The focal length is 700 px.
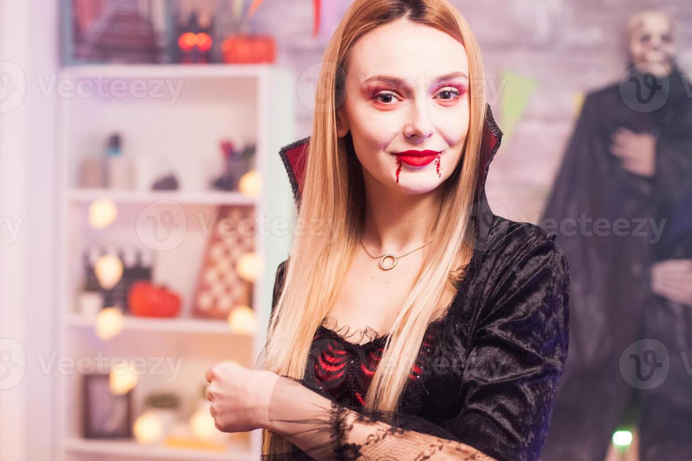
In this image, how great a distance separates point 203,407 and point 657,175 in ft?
6.53

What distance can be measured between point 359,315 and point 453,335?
0.63 ft

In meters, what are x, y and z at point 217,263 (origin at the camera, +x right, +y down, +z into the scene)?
(-0.53, 0.14, 2.93)

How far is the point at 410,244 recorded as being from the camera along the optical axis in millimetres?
1240

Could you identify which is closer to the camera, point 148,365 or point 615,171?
point 615,171

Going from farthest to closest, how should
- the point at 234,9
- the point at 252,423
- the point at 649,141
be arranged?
the point at 234,9 → the point at 649,141 → the point at 252,423

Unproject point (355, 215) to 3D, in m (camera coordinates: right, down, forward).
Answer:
(0.02, -0.03, 1.34)

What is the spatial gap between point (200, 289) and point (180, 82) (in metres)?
0.90

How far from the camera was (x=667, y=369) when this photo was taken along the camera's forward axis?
8.30 feet

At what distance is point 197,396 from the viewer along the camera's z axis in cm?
307

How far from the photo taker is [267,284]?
9.29 ft

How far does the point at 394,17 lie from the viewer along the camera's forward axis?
1.14m

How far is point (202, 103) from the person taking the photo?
10.2 feet

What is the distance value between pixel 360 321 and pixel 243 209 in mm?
1801

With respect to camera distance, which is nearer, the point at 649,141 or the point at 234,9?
the point at 649,141

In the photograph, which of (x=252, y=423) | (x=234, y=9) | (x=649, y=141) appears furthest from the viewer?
(x=234, y=9)

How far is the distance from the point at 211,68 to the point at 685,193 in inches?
72.8

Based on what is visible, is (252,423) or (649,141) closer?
(252,423)

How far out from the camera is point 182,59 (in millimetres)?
2926

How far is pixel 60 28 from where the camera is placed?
9.94ft

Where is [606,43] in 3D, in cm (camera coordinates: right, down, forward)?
(100, -71, 268)

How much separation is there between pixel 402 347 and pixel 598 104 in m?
1.90

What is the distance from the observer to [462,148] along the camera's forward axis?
115 centimetres
